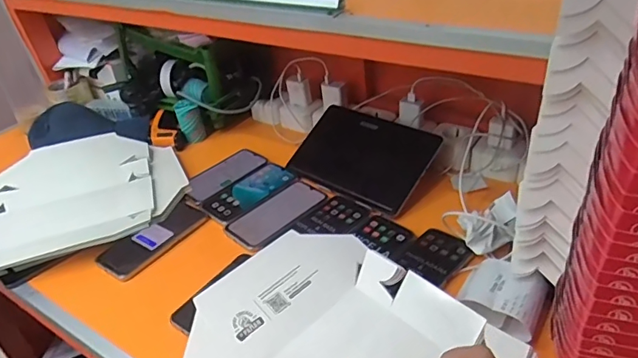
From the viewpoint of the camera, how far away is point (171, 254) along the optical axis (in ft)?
2.46

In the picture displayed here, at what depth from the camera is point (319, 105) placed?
1.02m

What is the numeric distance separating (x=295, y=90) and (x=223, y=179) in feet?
0.85

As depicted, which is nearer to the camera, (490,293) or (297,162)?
(490,293)

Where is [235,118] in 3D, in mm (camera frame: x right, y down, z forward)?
(-190, -139, 1101)

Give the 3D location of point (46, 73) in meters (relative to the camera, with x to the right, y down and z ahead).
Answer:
(-0.669, -0.260, 1.188)

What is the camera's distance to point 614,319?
40.3 cm

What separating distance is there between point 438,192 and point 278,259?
1.089 ft

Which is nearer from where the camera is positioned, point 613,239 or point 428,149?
point 613,239

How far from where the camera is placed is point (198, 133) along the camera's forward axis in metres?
1.04

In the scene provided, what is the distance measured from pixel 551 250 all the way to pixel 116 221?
0.64 m

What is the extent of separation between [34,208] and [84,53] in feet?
1.59

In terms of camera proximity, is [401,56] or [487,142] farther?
[487,142]

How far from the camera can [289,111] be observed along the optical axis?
3.297ft

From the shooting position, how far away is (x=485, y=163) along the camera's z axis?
847 millimetres

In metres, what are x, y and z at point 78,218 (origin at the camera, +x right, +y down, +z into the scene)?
(-0.406, 0.067, 0.815)

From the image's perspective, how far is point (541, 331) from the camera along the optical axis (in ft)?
1.81

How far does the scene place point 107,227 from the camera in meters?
0.78

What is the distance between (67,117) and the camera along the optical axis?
104.1cm

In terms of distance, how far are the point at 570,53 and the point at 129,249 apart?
0.65 meters

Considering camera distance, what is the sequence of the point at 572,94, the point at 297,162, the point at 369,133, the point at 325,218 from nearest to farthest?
the point at 572,94, the point at 325,218, the point at 369,133, the point at 297,162

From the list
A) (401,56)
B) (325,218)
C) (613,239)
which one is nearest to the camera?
(613,239)

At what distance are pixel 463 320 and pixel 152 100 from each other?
2.760 feet
